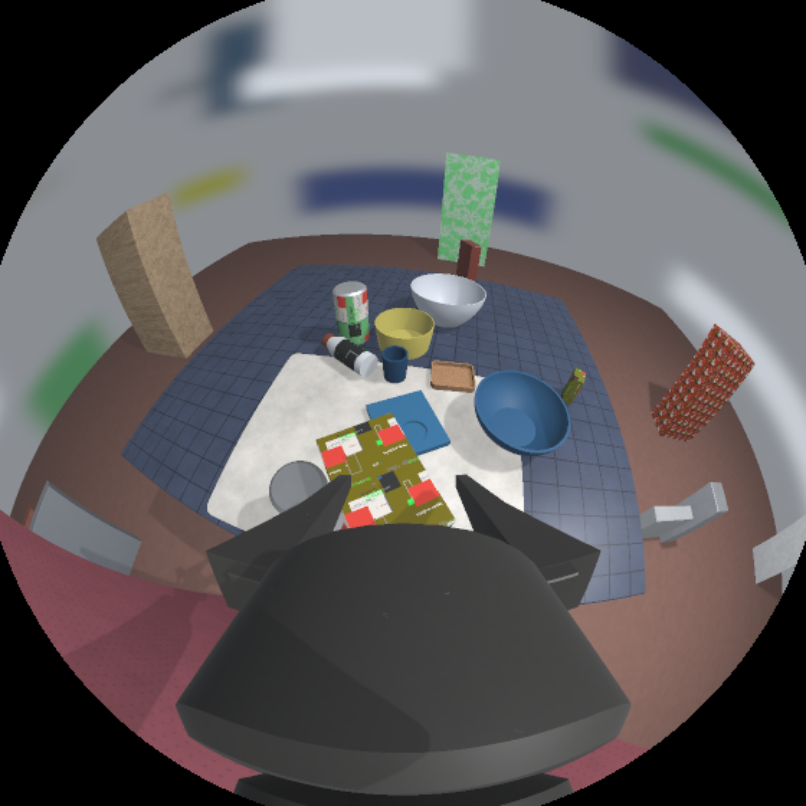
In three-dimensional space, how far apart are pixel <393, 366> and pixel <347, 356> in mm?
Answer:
89
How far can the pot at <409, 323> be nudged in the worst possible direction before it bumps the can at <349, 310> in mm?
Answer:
17
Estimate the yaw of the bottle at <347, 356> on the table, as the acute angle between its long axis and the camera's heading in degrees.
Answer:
51
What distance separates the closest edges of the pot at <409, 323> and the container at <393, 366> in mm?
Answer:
21
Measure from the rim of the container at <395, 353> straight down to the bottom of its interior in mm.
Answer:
47
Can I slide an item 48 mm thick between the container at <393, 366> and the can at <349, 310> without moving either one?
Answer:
yes
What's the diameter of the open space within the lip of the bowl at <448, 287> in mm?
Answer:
170
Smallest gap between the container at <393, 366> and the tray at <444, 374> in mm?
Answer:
44
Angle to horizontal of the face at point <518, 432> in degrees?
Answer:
0
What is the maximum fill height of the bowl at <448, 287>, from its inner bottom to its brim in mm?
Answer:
80
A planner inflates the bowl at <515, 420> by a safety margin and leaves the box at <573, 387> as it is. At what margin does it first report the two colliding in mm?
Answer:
61
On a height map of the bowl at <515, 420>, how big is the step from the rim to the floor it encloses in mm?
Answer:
49
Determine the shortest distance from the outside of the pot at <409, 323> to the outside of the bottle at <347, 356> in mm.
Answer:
38
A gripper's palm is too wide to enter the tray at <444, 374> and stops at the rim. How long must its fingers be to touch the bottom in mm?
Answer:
9
